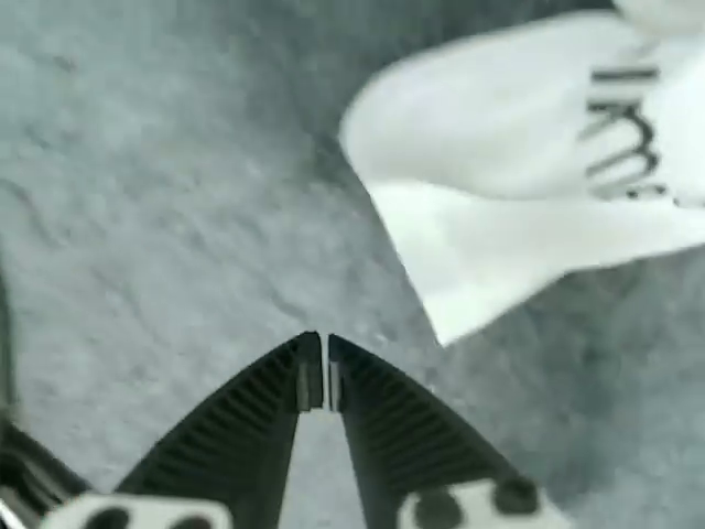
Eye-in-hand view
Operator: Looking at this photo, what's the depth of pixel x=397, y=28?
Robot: 0.135 meters
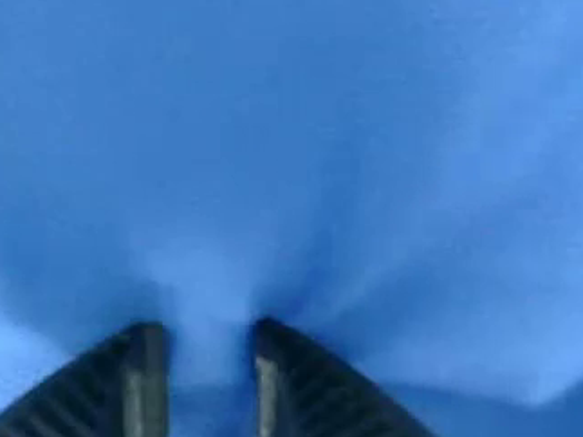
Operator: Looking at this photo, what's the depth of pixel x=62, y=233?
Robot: 0.117 meters
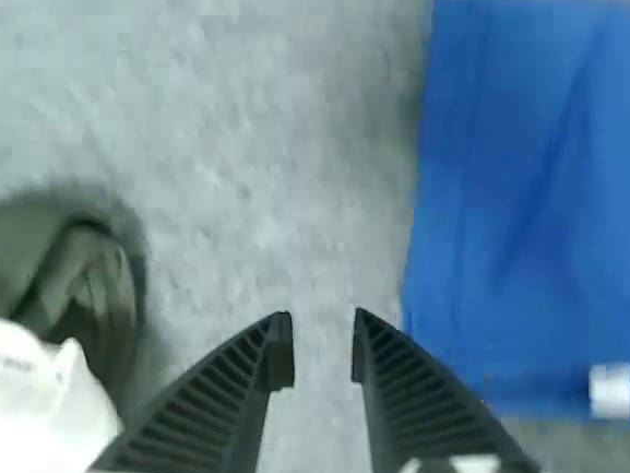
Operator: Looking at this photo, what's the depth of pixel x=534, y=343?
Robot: 0.197 meters
